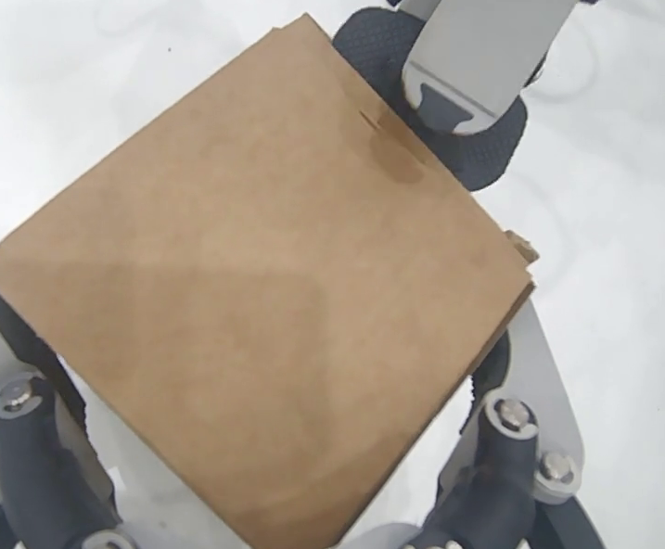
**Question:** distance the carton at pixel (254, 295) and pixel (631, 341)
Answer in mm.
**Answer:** Around 205 mm.

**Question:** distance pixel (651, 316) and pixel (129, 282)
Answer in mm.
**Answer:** Around 241 mm.

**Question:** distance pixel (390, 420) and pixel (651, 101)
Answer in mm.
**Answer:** Around 273 mm.

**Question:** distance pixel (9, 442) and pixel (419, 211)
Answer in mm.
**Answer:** Around 93 mm.

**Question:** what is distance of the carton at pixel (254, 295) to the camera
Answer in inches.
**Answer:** 3.3 in.

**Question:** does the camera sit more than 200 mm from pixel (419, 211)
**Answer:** nope

